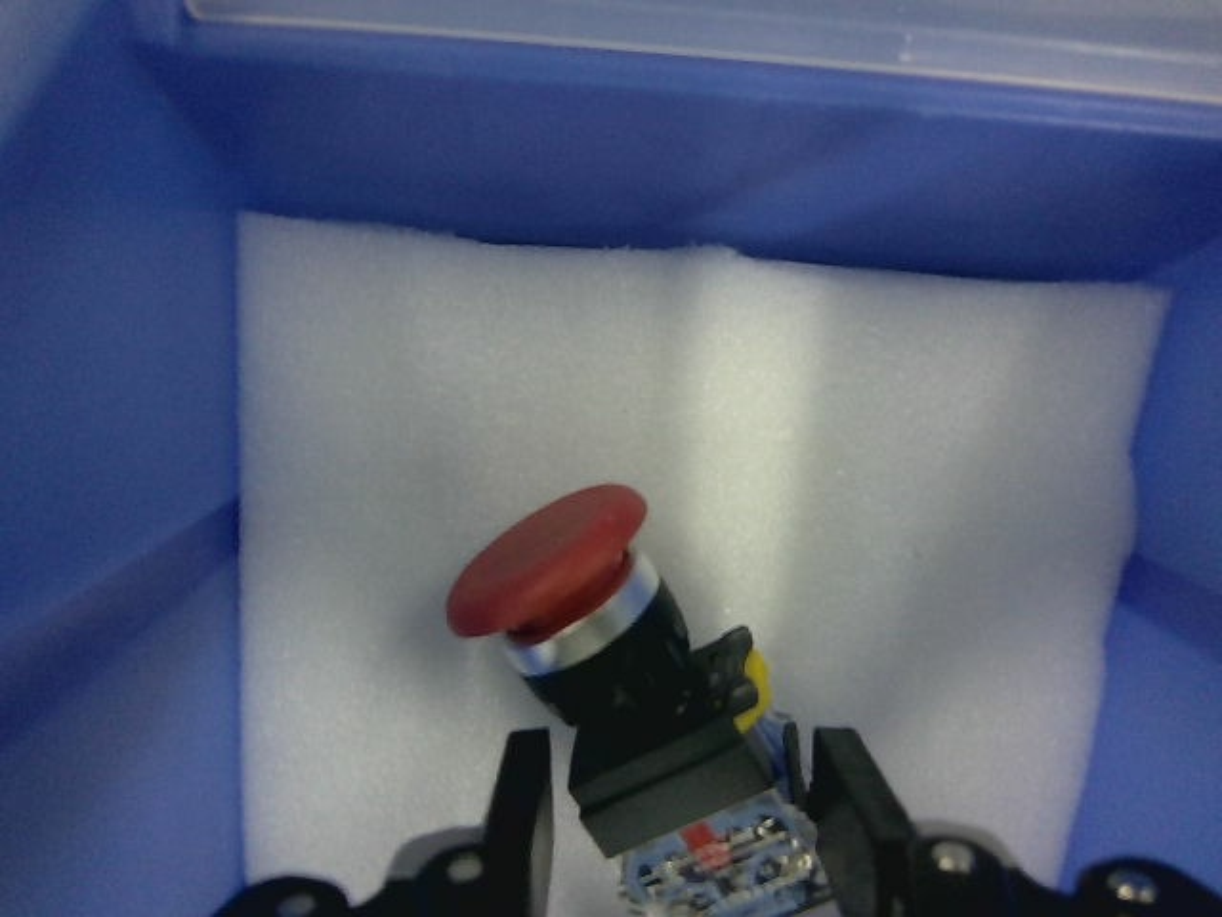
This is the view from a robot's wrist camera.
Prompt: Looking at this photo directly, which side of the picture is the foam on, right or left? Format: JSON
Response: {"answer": "right"}

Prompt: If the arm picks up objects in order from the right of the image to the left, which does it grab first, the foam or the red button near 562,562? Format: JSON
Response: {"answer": "the foam"}

